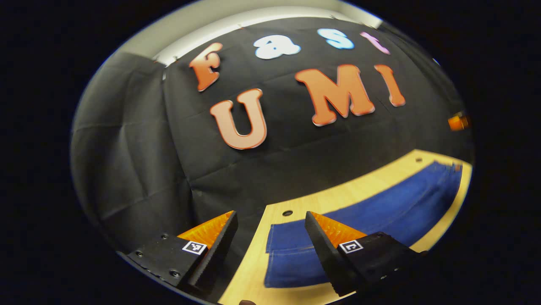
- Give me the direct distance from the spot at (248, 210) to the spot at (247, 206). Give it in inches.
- 1.8 in or so.
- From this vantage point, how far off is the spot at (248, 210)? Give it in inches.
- The camera is 33.2 in from the spot at (248, 210).
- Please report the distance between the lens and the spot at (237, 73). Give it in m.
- I'd say 0.566 m.
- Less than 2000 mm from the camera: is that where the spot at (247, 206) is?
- Yes
